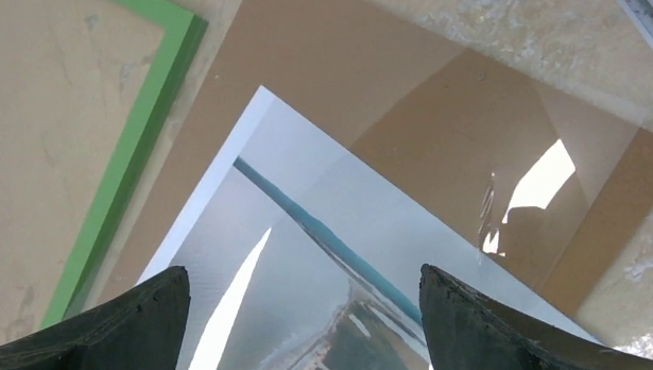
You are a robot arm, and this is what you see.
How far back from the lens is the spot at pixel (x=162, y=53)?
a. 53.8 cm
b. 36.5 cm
b. 36.5 cm

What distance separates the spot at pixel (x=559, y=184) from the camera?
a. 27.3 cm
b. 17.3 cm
a. 27.3 cm

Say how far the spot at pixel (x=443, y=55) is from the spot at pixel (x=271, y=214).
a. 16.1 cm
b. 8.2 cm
a. 16.1 cm

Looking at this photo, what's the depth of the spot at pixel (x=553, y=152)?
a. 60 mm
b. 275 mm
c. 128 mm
b. 275 mm

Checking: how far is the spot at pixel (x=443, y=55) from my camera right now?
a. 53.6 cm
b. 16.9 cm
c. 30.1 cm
c. 30.1 cm

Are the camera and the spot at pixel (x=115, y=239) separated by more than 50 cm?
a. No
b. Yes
a. No

